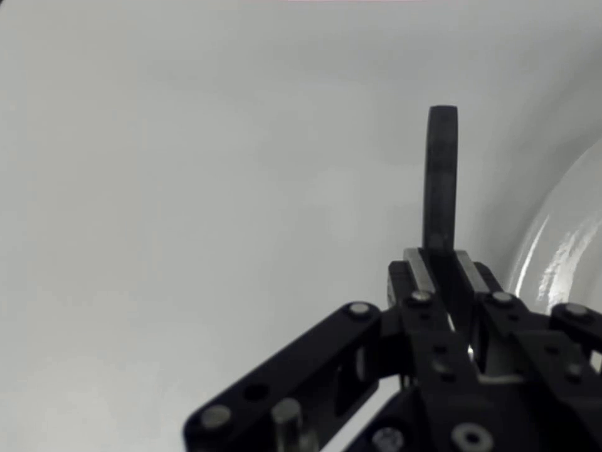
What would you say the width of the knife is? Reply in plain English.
The knife is approximately 1.2 cm in width.
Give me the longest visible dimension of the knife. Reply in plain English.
Taking its longest dimension, the knife measures about 5.6 cm.
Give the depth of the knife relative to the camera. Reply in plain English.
The estimated depth of the knife from the camera is 16.0 cm.
